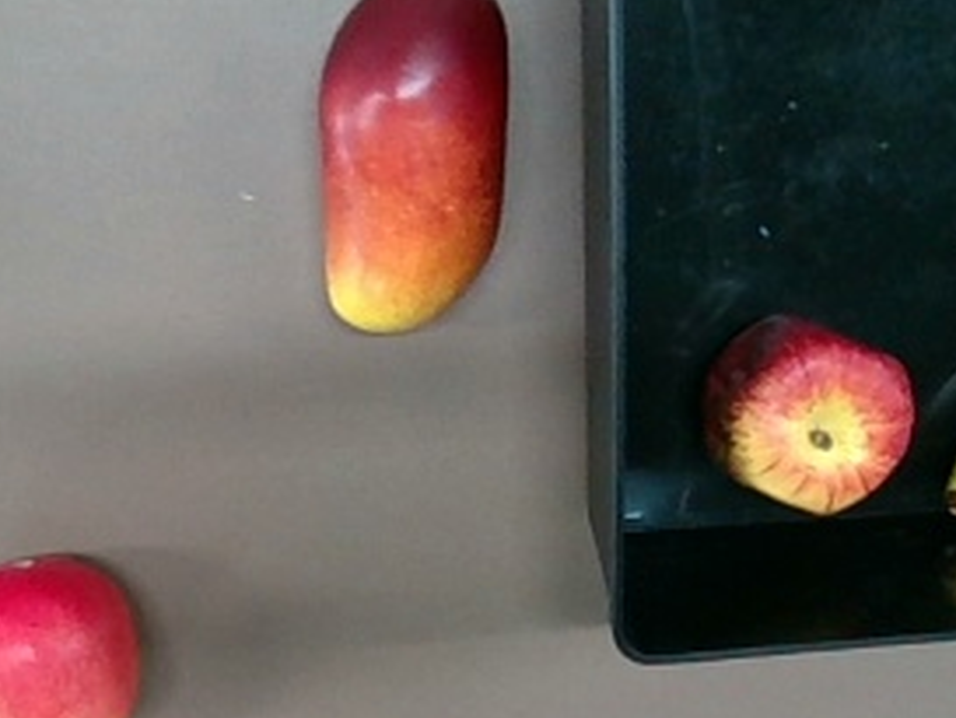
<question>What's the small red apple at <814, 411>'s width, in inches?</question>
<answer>approximately 2.9 in</answer>
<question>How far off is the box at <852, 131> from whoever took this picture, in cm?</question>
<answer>approximately 49.9 cm</answer>
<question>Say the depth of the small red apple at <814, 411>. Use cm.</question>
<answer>approximately 46.8 cm</answer>
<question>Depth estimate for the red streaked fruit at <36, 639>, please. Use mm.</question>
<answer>approximately 481 mm</answer>
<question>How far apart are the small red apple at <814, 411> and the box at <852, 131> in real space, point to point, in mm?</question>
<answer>approximately 113 mm</answer>
